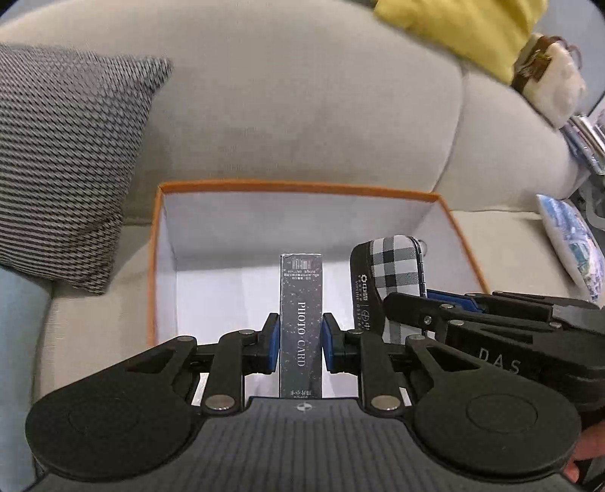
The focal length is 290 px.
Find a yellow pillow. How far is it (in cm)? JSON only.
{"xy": [461, 34], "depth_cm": 30.0}
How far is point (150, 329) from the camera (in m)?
0.142
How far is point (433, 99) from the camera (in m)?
0.357
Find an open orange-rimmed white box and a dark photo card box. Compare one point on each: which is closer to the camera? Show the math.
Open orange-rimmed white box: at (302, 186), depth ~ 23.3 cm
Dark photo card box: at (301, 318), depth ~ 12.2 cm
Compare the depths: 12.2 < 23.3
Closer: dark photo card box
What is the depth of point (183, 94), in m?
0.245
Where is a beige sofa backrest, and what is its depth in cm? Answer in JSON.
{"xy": [302, 106], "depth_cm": 30.2}
